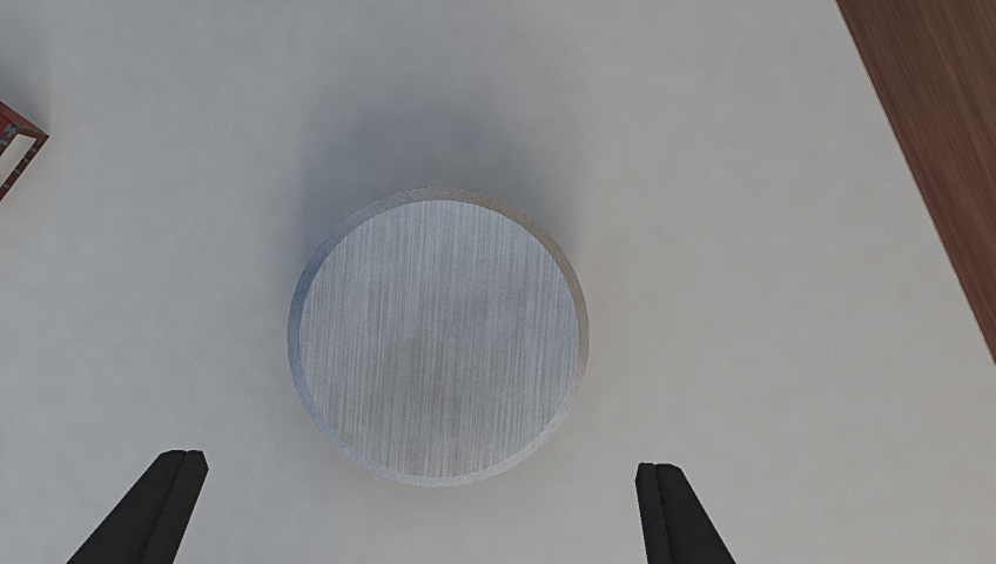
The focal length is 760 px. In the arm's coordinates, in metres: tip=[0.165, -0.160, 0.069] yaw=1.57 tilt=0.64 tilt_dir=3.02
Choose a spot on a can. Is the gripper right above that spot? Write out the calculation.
Can: at (438, 336)
Going straight down, the gripper lands at: (424, 367)
Gap right in the image ≈ 0.004 m
Gap up in the image ≈ 0.009 m
Image right, in the arm's axes = (cos(yaw), sin(yaw)) = (cos(1.57), sin(1.57)) = (0.001, 1.000)
Image up, in the arm's axes = (-sin(yaw), cos(yaw)) = (-1.000, 0.001)
Move = gap right × image right + gap up × image up = 0.004 × (0.001, 1.000) + 0.009 × (-1.000, 0.001) = (-0.009, 0.004) m
New position = tip + move = (0.165, -0.160) + (-0.009, 0.004) = (0.156, -0.156) m
Distance to move = √((-0.009)² + 0.004²) = 0.010 m
Lined up (within 0.02 m)? 0.010 < 0.02, so yes
